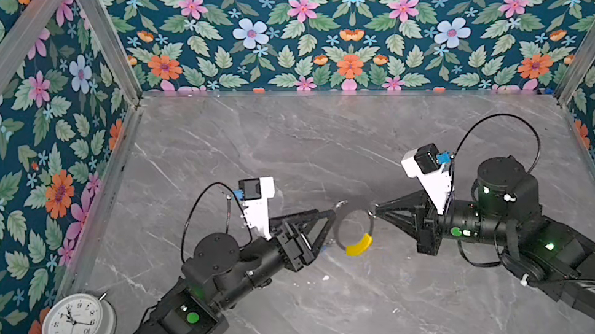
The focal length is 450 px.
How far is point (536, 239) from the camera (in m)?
0.562
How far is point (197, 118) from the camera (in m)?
1.187
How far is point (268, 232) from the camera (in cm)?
64.3
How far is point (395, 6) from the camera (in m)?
1.063
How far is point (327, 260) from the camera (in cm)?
93.8
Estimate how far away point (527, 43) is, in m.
1.149
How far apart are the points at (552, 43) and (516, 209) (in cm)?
76.7
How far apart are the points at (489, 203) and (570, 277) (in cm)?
11.9
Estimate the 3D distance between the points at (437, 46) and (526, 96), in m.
0.308
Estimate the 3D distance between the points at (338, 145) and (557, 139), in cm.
55.9
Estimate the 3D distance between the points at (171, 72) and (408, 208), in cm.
82.6
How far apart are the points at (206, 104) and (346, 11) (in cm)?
45.0
